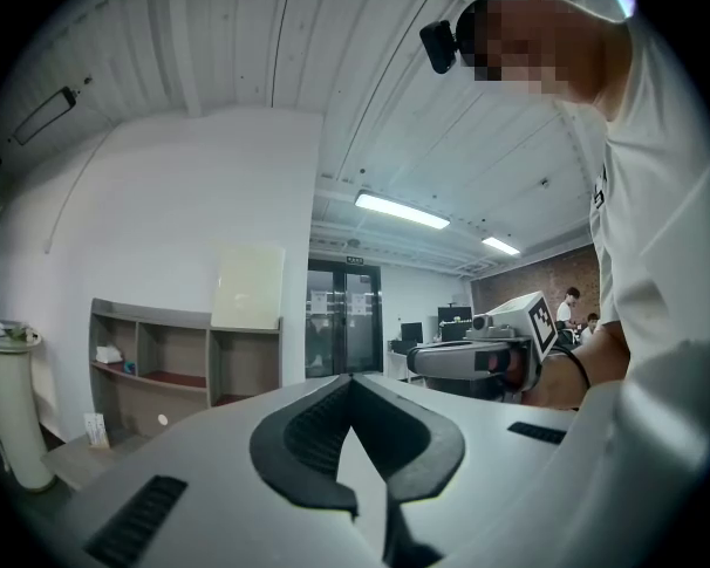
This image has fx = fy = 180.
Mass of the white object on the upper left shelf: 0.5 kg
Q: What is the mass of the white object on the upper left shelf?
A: The mass of the white object is 0.5 kg.
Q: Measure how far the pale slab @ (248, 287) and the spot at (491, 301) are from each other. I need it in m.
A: About 5.57 metres.
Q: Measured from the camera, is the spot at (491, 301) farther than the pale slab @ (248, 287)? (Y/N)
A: Y.
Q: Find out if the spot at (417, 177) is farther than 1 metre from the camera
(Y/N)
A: Y.
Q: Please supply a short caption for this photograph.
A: Wide-angle gripper view of an office interior
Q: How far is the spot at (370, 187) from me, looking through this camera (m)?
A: About 1.98 metres.
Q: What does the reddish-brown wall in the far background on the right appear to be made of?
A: The wall appears to be made of brick.
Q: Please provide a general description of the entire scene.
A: The photograph shows an indoor room with white walls and a pale ceiling, seen through a wide-angle lens with black gripper jaws in the foreground. A person in a white top stands close by on the right with the face pixelated, next to a device bearing a black-and-white square pattern. A shelving unit stands on the left, while dark double doors, monitors and other people are visible in the background.
